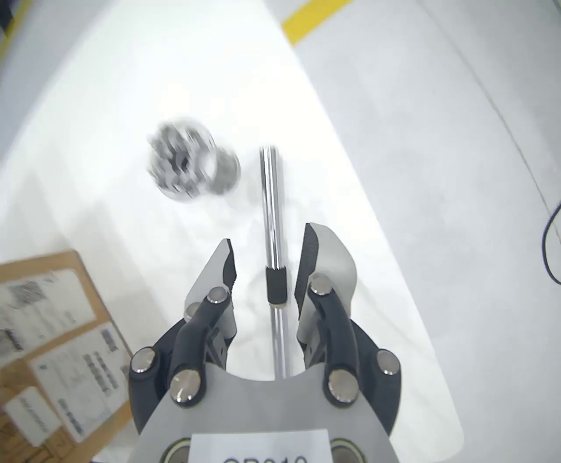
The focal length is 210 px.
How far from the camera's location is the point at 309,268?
95 millimetres

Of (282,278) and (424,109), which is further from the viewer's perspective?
(424,109)

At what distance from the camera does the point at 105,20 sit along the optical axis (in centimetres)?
22.4

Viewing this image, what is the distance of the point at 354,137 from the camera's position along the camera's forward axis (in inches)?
26.39

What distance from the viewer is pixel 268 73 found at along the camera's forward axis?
0.593 ft

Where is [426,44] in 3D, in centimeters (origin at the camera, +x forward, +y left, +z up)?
(59.0, -43.2, 51.9)

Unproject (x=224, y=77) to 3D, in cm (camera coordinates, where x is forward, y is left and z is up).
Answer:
(19.2, 5.1, 13.1)

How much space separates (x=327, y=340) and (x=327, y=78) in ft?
2.633

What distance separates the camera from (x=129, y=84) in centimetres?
22.2

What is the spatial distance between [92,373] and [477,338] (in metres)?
0.917

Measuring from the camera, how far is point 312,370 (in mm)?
63

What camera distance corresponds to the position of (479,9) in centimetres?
54.0

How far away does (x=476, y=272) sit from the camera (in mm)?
590

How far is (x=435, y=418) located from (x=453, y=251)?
22.52 inches

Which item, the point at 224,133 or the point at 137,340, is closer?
the point at 224,133

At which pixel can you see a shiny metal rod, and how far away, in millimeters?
(270, 198), 175 millimeters

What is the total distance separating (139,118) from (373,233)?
0.862 ft

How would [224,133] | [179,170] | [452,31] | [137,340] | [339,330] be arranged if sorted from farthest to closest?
1. [452,31]
2. [137,340]
3. [224,133]
4. [179,170]
5. [339,330]

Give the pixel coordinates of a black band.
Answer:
(276,284)
